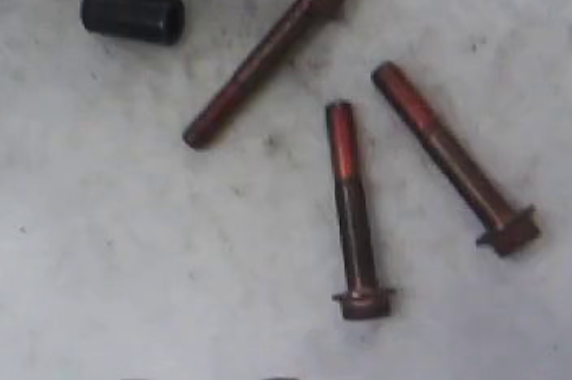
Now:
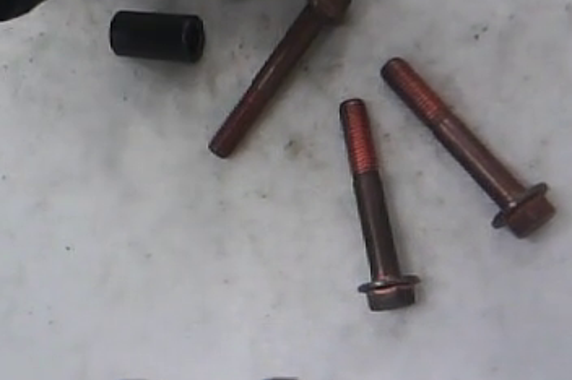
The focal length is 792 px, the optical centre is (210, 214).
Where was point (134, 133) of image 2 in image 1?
[102, 114]
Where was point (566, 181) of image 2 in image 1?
[554, 203]
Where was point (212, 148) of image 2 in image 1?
[185, 138]
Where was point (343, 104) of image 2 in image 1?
[331, 106]
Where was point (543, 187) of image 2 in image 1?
[531, 209]
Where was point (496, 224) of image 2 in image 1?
[479, 242]
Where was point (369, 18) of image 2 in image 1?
[363, 17]
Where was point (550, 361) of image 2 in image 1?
out of view
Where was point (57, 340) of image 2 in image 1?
[8, 326]
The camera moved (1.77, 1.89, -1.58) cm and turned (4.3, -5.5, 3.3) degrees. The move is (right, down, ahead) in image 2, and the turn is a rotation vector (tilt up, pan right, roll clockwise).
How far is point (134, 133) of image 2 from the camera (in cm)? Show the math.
Match in image 1: (102, 114)
Lens distortion: small
With the camera's turn undone = (102, 114) rotated by (-4.3, 5.5, -3.3) degrees = (175, 179)
Shift in y = 179 − 133 = 46 px
Pixels from centre = 179 − 214 = -35 px
Depth = (focal length × move down − pixels from centre × move ahead) ÷ shift = (792 × 1.89 − (-35) × (-1.58)) ÷ 46 = (1496.88 − 55.3) ÷ 46 = 1441.58 ÷ 46 = 31.3 cm
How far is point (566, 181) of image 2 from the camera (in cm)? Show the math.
Match in image 1: (554, 203)
Lens distortion: small
With the camera's turn undone = (554, 203) rotated by (-4.3, 5.5, -3.3) degrees = (649, 240)
Shift in x = 649 − 566 = 83 px
Pixels from centre = 649 − 210 = 439 px
Depth = (focal length × move right − pixels from centre × move ahead) ÷ shift = (792 × 1.77 − 439 × (-1.58)) ÷ 83 = (1401.84 − (-693.62)) ÷ 83 = 2095.46 ÷ 83 = 25.2 cm
